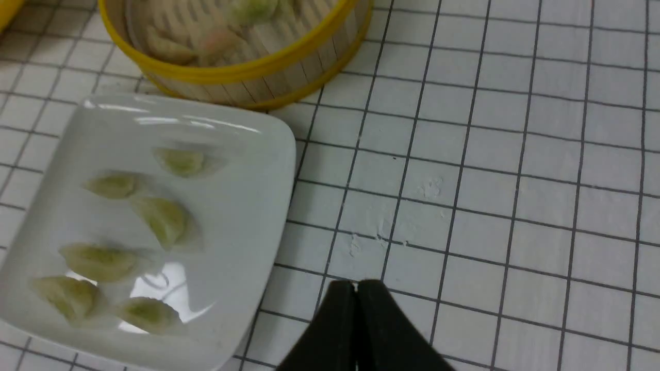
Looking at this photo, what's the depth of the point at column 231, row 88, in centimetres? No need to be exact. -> approximately 41 cm
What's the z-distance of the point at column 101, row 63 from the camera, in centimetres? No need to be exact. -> approximately 49 cm
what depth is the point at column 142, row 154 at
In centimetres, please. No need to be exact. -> approximately 44 cm
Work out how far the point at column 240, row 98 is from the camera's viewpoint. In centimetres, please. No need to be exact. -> approximately 43 cm
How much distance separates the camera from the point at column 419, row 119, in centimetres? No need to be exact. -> approximately 43 cm
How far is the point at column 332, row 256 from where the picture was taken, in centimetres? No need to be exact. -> approximately 40 cm
